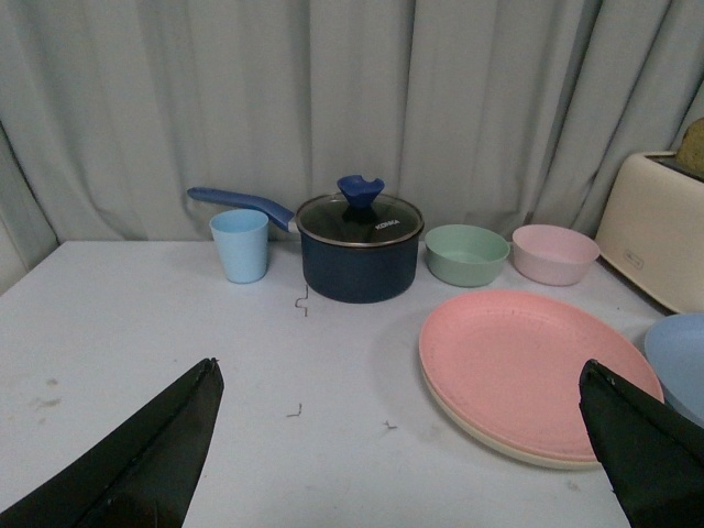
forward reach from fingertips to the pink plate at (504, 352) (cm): 29
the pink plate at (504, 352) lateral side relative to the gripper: right
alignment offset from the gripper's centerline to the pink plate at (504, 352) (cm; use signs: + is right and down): [16, 25]
